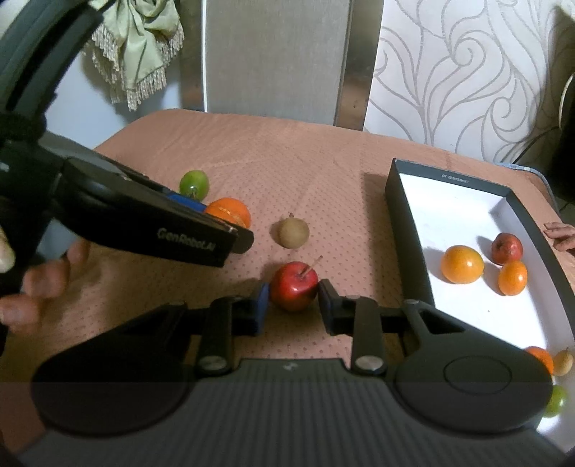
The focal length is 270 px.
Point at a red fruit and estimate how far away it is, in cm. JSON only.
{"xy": [292, 289], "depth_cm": 13.6}
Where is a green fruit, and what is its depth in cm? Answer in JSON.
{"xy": [194, 184], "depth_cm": 23.7}
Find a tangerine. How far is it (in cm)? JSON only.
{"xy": [462, 263], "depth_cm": 17.3}
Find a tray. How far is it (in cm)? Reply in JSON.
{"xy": [438, 209], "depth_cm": 26.7}
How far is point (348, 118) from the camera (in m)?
0.476
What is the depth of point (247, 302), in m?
0.099
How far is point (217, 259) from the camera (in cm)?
12.4
